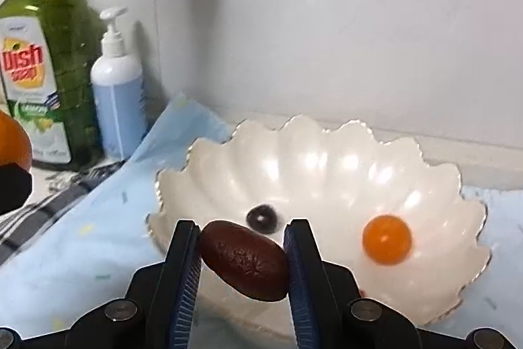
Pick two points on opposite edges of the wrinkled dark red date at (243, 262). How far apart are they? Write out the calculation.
True span ≈ 1.7 cm
Edges: (231, 287), (258, 233)
Apparent span = √((258 − 231)² + (287 − 233)²) = 60 px
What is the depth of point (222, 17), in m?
0.446
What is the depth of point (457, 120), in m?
0.417
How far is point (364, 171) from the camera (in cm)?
42.1
